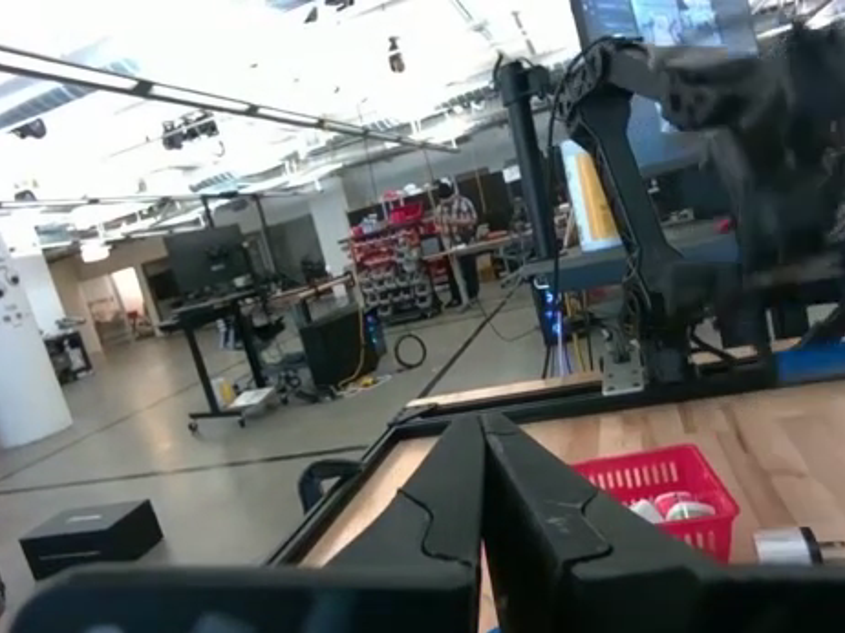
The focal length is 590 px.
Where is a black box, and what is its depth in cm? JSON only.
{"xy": [101, 533], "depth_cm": 255.2}
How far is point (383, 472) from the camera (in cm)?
71.8
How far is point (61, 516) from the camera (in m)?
2.87
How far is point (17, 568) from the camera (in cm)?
280.1
